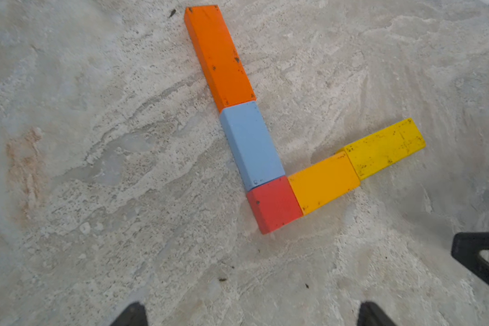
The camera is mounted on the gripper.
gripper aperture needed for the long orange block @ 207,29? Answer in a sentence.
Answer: The breadth of the long orange block @ 207,29 is about 1.2 in.
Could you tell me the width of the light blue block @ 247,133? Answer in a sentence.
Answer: The span of the light blue block @ 247,133 from edge to edge is 1.2 in.
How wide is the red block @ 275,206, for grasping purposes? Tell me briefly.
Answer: The red block @ 275,206 has a width of 1.3 in.
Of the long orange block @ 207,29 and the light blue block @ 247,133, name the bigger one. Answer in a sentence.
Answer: If the long orange block @ 207,29 and the light blue block @ 247,133 were placed side by side, the bigger would be the long orange block.
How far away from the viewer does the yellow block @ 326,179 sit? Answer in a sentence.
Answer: The yellow block @ 326,179 lies at roughly 9.5 in from the camera.
